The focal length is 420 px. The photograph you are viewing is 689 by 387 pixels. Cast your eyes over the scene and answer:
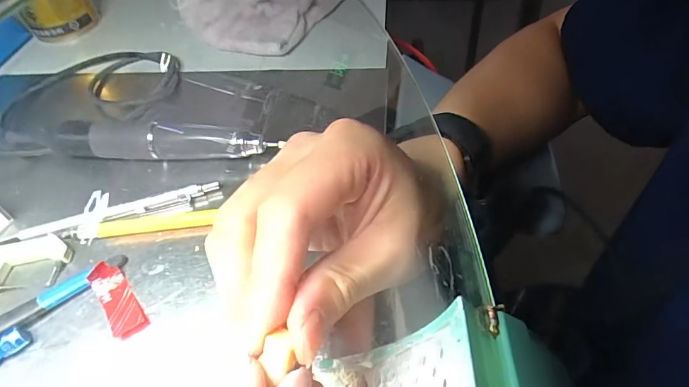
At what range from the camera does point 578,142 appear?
0.341 meters

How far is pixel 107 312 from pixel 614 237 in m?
0.375

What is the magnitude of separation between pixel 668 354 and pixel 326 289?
0.267m

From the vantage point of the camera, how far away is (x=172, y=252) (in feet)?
0.820

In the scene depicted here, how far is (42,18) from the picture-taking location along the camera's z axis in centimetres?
39.0

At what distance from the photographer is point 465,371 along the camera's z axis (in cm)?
12.9

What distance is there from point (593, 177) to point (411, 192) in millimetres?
251

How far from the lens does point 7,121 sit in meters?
0.327

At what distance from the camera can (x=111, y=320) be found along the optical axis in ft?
0.736

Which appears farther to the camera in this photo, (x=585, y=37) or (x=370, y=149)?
(x=585, y=37)

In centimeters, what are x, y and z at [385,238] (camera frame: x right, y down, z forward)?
(1.6, 1.7, 16.3)

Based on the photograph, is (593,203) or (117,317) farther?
(593,203)

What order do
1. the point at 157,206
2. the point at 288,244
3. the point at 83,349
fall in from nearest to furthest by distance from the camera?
the point at 288,244
the point at 83,349
the point at 157,206

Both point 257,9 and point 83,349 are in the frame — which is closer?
point 83,349

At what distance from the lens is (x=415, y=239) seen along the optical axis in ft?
0.541

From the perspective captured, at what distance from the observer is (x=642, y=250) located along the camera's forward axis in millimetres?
295

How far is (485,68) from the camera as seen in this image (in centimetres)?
31.7

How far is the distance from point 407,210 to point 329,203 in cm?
4.0

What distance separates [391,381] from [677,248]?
0.695 ft

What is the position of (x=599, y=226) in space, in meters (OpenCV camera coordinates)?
(0.212, 0.027, 0.348)

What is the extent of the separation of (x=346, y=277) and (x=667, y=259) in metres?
0.242

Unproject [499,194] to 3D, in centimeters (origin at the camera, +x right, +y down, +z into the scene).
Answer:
(9.4, 0.0, 25.3)

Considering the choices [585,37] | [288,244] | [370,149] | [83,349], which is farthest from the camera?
[585,37]
